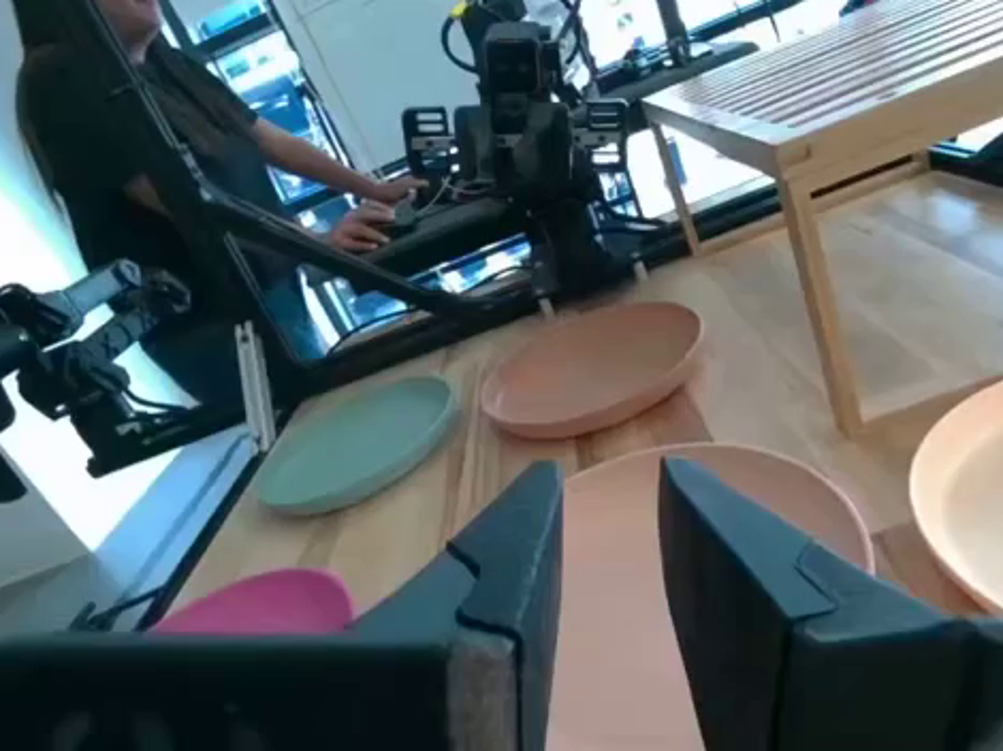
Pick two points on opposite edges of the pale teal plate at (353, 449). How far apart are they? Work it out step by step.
Real size ≈ 19.0 cm
Edges: (259, 492), (457, 407)
Size in pixels = √((457 − 259)² + (492 − 407)²) = 215 px
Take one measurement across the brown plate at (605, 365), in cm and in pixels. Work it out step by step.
Real size ≈ 18.4 cm
Edges: (485, 407), (700, 335)
Size in pixels = √((700 − 485)² + (407 − 335)²) = 227 px
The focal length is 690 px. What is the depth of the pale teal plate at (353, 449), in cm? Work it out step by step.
Distance = focal length × real size / size in pixels = 690 × 19.0 / 215 = 61.0 cm
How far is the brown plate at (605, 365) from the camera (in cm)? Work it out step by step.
Distance = focal length × real size / size in pixels = 690 × 18.4 / 227 = 55.9 cm
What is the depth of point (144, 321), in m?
0.773
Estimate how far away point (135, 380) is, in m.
0.856
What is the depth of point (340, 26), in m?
3.125
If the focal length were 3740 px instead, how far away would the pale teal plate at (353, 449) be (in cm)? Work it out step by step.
Distance = focal length × real size / size in pixels = 3740 × 19.0 / 215 = 330.5 cm
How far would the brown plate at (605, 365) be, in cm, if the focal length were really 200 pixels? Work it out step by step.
Distance = focal length × real size / size in pixels = 200 × 18.4 / 227 = 16.2 cm
